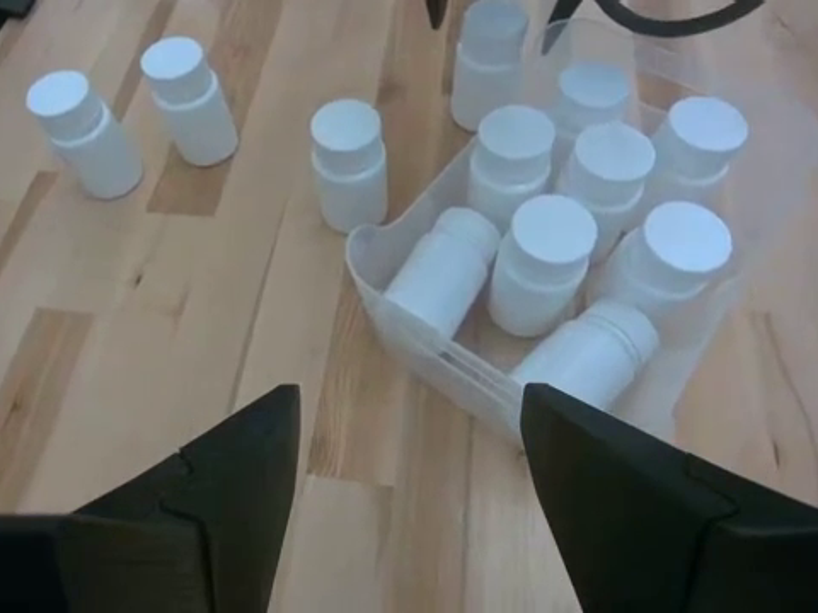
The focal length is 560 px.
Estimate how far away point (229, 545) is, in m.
0.067
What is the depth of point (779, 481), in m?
0.252
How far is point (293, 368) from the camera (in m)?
0.294
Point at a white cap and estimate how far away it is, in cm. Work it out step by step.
Pixel: (63, 103)
Edges: (45, 76), (87, 133)
Span in pixels = √((87 − 45)² + (133 − 76)²) = 71 px
Physical span ≈ 3.9 cm
Distance from the camera = focal length × physical span / span in pixels = 560 × 3.9 / 71 = 30.8 cm
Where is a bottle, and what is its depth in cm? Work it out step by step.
Pixel: (87, 137)
Edges: (57, 154), (111, 116)
Span in pixels = √((111 − 57)² + (154 − 116)²) = 66 px
Physical span ≈ 3.9 cm
Distance from the camera = focal length × physical span / span in pixels = 560 × 3.9 / 66 = 33.1 cm
